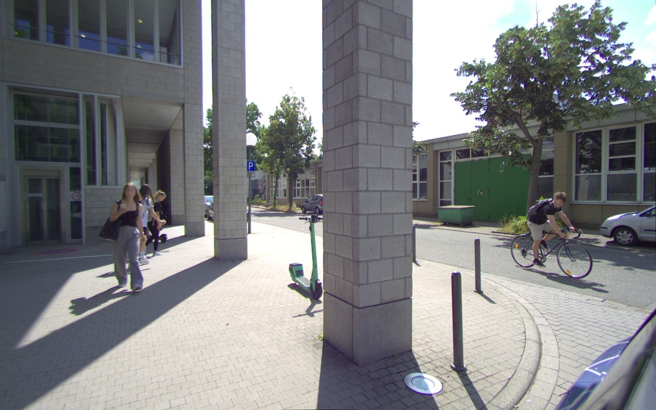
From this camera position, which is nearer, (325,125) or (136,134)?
(325,125)

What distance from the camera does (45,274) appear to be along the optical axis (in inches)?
251

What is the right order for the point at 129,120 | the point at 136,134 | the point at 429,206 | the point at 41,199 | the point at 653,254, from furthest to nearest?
the point at 429,206 → the point at 136,134 → the point at 129,120 → the point at 41,199 → the point at 653,254

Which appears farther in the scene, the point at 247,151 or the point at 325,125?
the point at 247,151

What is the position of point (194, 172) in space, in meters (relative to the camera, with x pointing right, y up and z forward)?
(-4.74, 1.00, 12.50)

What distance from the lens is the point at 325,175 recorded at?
11.4 feet

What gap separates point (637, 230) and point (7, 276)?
52.1ft

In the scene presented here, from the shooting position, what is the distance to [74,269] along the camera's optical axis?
6.79m

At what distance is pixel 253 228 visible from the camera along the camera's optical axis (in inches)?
621

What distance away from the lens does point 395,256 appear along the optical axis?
28.1ft

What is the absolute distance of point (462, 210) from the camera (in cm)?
1665

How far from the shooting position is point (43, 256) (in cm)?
852

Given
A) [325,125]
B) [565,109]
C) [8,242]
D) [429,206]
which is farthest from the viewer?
[429,206]

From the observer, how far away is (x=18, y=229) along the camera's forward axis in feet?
34.2

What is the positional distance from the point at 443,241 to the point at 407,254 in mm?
2593

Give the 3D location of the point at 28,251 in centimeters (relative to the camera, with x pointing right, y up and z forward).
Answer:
(-803, -131, 923)

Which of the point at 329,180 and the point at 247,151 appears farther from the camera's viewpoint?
the point at 247,151

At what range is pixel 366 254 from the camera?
8.91m

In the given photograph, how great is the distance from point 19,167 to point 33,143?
2284 mm

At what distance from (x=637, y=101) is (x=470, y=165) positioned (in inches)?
336

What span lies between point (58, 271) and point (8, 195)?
549 cm

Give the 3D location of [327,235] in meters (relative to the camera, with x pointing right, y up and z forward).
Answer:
(0.04, -0.34, 3.45)

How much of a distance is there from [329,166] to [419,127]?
93 cm
